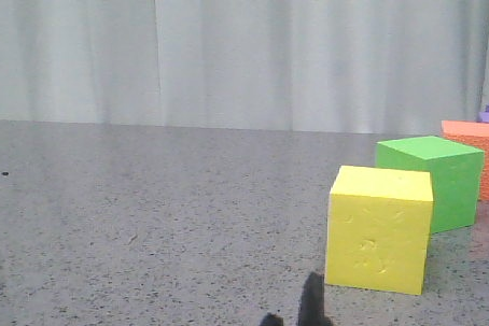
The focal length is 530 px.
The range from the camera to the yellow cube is 30.5 centimeters.
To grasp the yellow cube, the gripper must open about 5.9 centimeters.
